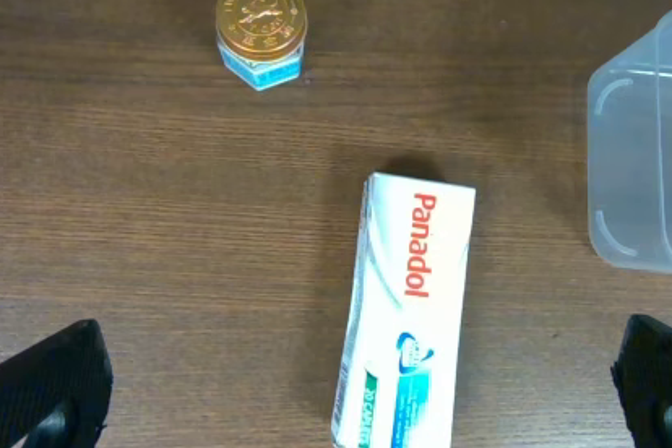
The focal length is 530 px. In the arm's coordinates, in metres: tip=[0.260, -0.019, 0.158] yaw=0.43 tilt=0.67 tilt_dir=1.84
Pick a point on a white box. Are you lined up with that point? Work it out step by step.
White box: pixel (393, 400)
Where the gripper would land, going straight down: (323, 297)
Offset right in the image ≈ 0.030 m
Offset up in the image ≈ -0.041 m
Image right, in the arm's axes = (cos(yaw), sin(yaw)) = (cos(0.43), sin(0.43)) = (0.909, 0.417)
Image up, in the arm's axes = (-sin(yaw), cos(yaw)) = (-0.417, 0.909)
Move = offset right × image right + offset up × image up = 0.030 × (0.909, 0.417) + (-0.041) × (-0.417, 0.909) = (0.044, -0.025) m
Target = tip + move = (0.260, -0.019) + (0.044, -0.025) = (0.304, -0.044) m
Distance to move = √(0.044² + (-0.025)²) = 0.051 m
Lined up (within 0.02 m)? 0.051 ≥ 0.02, so no
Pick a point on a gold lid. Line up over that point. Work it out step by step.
Gold lid: pixel (260, 7)
Where the gripper would land, going straight down: (323, 297)
Offset right in the image ≈ -0.032 m
Offset up in the image ≈ 0.126 m
Image right, in the arm's axes = (cos(yaw), sin(yaw)) = (cos(0.43), sin(0.43)) = (0.909, 0.417)
Image up, in the arm's axes = (-sin(yaw), cos(yaw)) = (-0.417, 0.909)
Move = offset right × image right + offset up × image up = -0.032 × (0.909, 0.417) + 0.126 × (-0.417, 0.909) = (-0.082, 0.101) m
Target = tip + move = (0.260, -0.019) + (-0.082, 0.101) = (0.178, 0.082) m
Distance to move = √((-0.082)² + 0.101²) = 0.130 m
Lined up before moving (within 0.02 m)? 0.130 ≥ 0.02, so no
